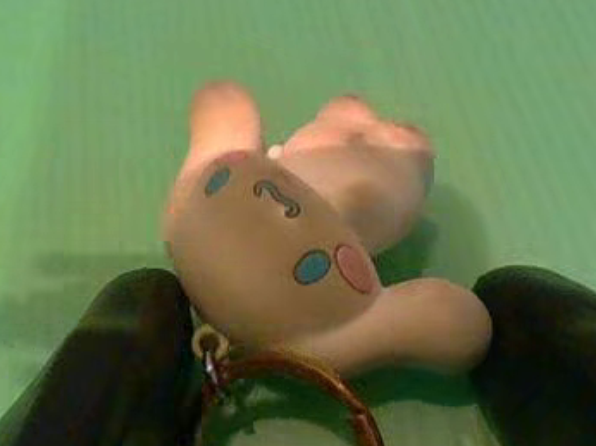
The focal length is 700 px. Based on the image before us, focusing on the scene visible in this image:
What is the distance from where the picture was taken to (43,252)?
12.2 cm

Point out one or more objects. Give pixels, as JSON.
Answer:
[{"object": "keyring", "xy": [285, 431]}]

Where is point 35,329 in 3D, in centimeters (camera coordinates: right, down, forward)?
(-4.3, 1.8, 11.4)

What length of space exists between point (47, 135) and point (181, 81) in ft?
0.09

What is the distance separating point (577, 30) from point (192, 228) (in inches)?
3.25

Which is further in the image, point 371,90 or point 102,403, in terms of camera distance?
point 371,90

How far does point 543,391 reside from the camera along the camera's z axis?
0.09 meters

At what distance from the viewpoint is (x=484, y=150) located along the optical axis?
119 millimetres

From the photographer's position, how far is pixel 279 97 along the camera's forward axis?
13.2cm

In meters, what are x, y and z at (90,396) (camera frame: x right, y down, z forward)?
(-0.021, 0.018, 0.070)

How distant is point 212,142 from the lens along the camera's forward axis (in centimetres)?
10.7

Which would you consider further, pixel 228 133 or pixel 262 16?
pixel 262 16

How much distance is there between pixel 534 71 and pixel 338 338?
67 millimetres

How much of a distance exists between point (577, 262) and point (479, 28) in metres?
0.05

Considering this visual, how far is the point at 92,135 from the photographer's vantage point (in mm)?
134

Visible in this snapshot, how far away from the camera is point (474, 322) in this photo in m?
0.10

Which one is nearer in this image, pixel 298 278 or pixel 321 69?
pixel 298 278

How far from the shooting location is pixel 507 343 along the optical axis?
3.79 inches
